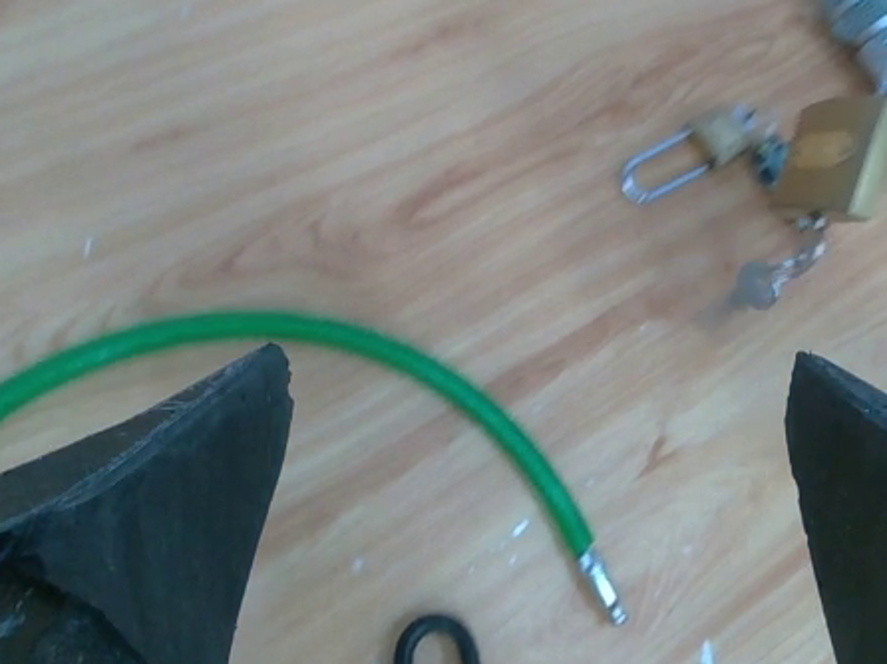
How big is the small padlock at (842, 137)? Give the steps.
Physical size ≈ 5.9 cm
Edges: (819, 212), (856, 96)
Size in the image = √((856 − 819)² + (212 − 96)²) = 122 px
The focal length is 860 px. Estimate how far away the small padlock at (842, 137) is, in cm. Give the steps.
Distance from the camera = focal length × physical size ÷ size in the image = 860 × 5.9 ÷ 122 = 41.6 cm
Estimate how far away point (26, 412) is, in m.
0.331
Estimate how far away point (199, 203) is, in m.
0.381
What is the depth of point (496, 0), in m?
0.469
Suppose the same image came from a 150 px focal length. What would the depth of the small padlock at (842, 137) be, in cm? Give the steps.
Distance from the camera = focal length × physical size ÷ size in the image = 150 × 5.9 ÷ 122 = 7.3 cm
